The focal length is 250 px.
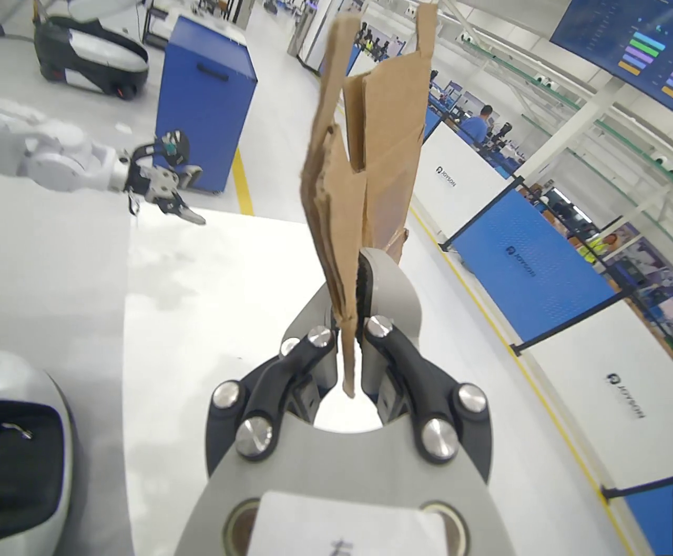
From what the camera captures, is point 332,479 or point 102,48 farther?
point 102,48

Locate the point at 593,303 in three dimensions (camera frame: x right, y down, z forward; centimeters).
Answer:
(230.8, 33.6, 226.5)

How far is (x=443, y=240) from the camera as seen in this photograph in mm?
3665

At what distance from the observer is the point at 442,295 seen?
9.075 feet

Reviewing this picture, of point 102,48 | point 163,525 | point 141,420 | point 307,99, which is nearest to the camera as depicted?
point 163,525

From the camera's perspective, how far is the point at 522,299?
2740 mm

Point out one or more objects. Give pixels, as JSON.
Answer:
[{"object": "flattened carton", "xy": [387, 142]}]

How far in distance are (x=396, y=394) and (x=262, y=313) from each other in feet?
2.13

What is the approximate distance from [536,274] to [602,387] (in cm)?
117.0

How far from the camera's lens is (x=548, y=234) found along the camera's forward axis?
8.495ft

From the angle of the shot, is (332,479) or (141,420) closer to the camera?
(332,479)

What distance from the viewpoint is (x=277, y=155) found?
2727 mm

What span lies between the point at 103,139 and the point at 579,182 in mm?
5556

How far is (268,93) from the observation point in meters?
3.89

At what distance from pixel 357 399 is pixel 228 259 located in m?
0.53

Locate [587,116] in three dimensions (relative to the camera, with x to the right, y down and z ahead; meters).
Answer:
(2.738, -1.706, 2.688)

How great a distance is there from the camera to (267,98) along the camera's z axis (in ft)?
12.18

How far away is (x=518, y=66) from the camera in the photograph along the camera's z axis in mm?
4157
